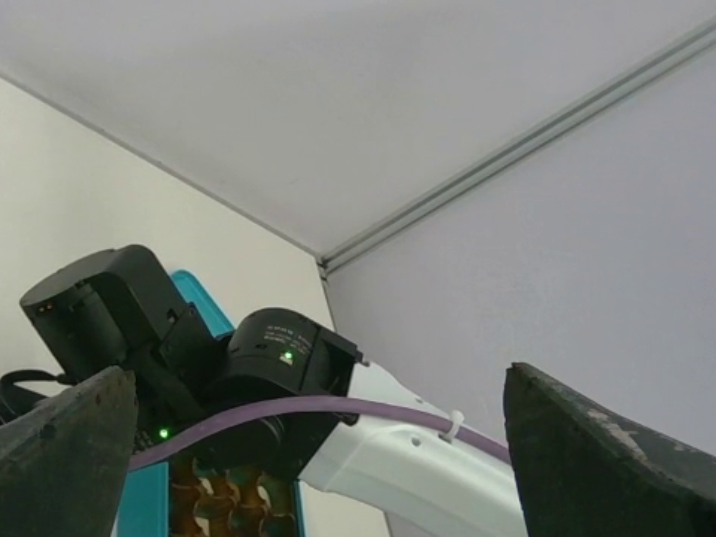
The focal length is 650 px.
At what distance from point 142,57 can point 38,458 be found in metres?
0.73

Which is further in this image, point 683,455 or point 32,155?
point 32,155

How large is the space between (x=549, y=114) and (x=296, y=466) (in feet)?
2.73

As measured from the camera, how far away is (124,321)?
31.1cm

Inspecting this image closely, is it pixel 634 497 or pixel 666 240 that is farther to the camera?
pixel 666 240

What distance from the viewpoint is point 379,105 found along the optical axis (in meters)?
0.90

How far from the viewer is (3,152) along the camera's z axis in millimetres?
622

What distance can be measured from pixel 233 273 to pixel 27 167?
30.2cm

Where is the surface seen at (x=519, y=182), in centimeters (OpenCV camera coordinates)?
(25.4, -13.4, 104.2)

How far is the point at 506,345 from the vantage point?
3.170 feet

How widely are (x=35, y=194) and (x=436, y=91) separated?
54.1cm

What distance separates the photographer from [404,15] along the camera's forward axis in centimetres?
79.1

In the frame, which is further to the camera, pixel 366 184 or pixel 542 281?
pixel 366 184

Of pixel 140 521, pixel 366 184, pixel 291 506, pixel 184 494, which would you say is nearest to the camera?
pixel 140 521

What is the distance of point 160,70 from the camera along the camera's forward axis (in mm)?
759

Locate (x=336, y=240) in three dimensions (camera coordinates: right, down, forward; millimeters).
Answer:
(-40, -47, 1138)

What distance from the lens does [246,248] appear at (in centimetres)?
93.3

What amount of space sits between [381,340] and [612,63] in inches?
21.40

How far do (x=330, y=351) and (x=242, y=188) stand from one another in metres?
0.66

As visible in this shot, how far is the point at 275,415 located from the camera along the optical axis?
303 mm

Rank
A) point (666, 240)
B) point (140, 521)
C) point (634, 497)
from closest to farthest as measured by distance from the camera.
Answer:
point (634, 497) < point (140, 521) < point (666, 240)

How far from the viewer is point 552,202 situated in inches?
39.38

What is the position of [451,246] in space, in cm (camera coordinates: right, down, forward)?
(15.1, -3.4, 107.1)
